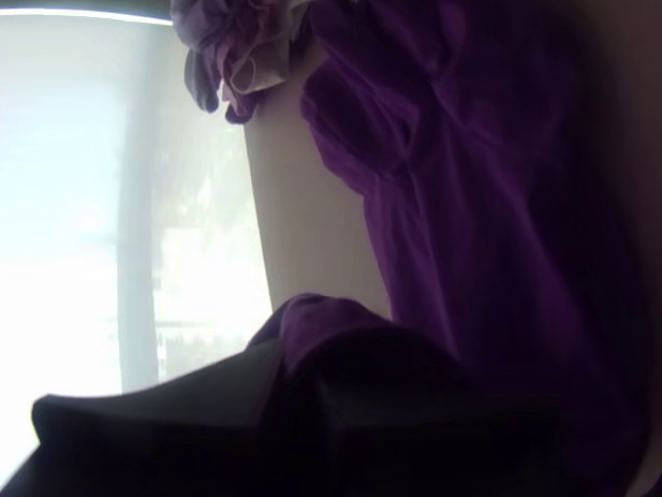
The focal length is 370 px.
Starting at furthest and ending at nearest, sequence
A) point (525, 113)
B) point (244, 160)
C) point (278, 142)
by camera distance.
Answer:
point (244, 160)
point (278, 142)
point (525, 113)

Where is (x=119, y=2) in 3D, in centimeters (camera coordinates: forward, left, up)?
(72.3, 55.5, 68.0)

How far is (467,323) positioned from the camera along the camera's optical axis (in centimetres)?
18.0

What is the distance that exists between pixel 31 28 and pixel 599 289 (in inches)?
44.29

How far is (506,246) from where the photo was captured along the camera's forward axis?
0.547 ft

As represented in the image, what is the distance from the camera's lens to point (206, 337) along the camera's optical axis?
1.710ft

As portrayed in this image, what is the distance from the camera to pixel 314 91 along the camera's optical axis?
0.286 m

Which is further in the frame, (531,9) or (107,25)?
(107,25)

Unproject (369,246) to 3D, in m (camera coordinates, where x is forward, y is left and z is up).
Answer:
(0.299, -0.031, 0.002)

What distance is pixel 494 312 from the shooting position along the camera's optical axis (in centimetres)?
17.2

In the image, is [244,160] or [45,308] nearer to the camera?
[45,308]

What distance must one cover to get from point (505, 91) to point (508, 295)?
102 millimetres

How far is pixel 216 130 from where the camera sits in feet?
2.334

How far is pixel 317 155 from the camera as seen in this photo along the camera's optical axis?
37.2cm

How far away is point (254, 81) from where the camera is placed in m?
0.385

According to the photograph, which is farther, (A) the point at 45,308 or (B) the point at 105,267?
(B) the point at 105,267

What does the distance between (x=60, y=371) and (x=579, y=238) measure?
56.7 cm

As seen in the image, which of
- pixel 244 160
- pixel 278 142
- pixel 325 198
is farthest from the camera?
pixel 244 160

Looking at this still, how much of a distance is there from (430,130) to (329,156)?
0.112 meters

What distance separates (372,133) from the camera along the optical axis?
25.8 cm

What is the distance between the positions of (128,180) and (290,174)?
0.341 meters

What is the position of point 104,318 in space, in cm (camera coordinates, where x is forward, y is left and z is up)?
(45.5, 32.4, -10.2)

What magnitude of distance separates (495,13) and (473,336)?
177 mm
